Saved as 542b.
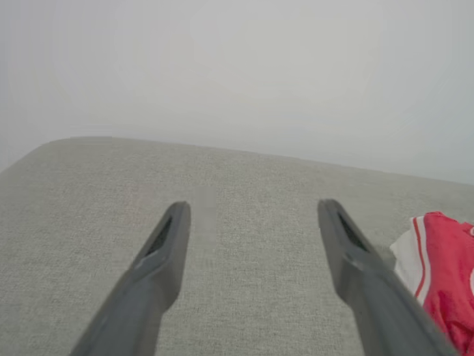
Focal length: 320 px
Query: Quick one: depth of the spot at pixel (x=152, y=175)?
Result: I'd say 40.0 centimetres.
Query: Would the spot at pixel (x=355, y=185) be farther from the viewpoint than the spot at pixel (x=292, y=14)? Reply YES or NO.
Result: NO
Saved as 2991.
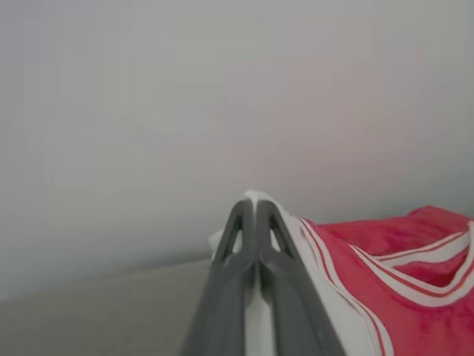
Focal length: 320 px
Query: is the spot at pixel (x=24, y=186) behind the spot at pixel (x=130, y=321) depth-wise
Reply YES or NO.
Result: YES
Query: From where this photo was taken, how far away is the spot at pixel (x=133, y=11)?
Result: Looks like 25.2 centimetres.
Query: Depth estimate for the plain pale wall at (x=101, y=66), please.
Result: Estimated at 28.5 centimetres.
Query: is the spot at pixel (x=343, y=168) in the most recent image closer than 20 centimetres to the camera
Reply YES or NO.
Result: NO
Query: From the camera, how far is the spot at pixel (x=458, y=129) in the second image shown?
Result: Depth: 38.5 centimetres.
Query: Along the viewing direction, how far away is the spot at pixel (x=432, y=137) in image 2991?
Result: I'd say 39.0 centimetres.
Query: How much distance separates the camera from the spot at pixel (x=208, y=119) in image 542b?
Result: It's roughly 61.9 centimetres from the lens.
